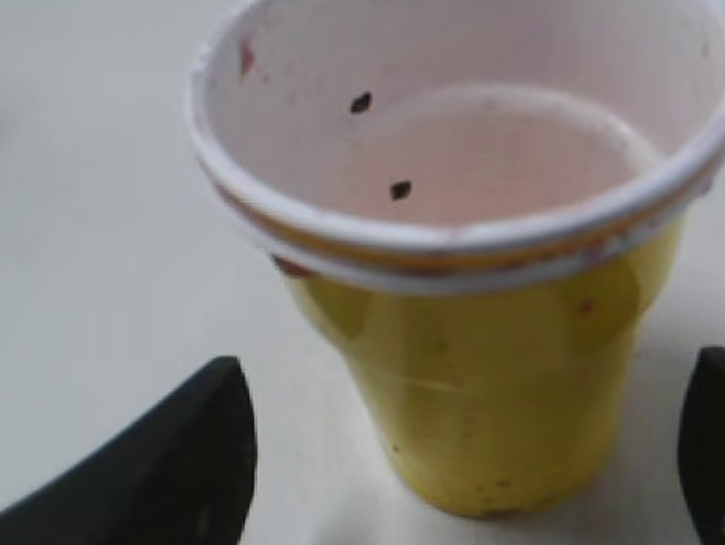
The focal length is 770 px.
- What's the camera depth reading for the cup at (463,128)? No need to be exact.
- Approximately 138 mm
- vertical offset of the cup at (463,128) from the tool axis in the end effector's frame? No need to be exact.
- Up by 37 mm
